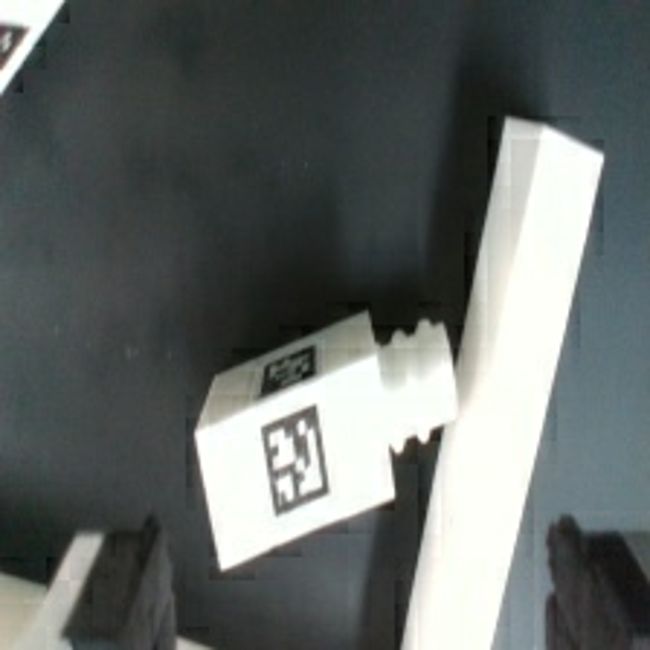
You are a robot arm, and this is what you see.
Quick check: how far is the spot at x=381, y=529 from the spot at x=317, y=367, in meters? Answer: Roughly 0.059 m.
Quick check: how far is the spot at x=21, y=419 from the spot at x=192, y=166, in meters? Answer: Roughly 0.092 m.
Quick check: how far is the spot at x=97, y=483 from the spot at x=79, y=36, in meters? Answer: Roughly 0.098 m.
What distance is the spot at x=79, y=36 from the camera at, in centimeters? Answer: Roughly 16.3 cm.
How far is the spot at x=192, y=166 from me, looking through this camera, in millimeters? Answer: Roughly 171 mm.
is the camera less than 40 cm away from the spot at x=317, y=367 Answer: Yep.
